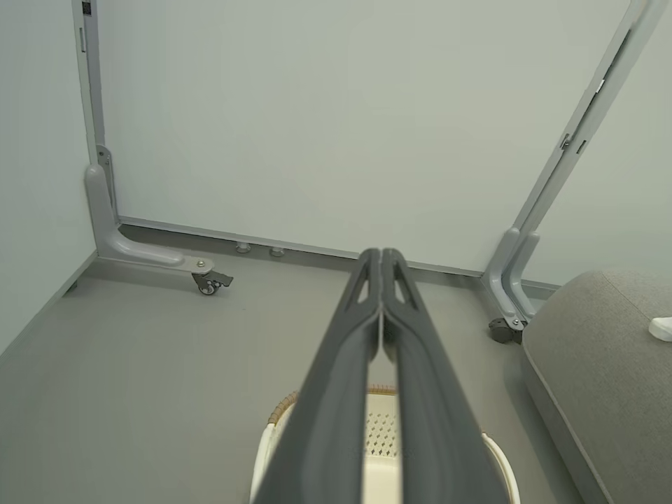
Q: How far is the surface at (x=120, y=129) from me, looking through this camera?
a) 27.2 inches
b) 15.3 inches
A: a) 27.2 inches
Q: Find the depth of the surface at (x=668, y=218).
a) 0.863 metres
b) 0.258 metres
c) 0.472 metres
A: a) 0.863 metres
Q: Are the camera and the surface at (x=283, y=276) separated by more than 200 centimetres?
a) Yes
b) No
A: b) No
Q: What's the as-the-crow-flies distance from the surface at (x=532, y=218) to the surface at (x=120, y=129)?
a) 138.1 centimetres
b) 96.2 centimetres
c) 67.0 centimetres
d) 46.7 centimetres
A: b) 96.2 centimetres
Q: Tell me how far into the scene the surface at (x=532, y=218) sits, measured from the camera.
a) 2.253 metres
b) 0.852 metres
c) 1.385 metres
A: b) 0.852 metres
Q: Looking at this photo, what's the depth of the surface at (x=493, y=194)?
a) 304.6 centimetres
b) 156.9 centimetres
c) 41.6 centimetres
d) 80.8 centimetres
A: d) 80.8 centimetres
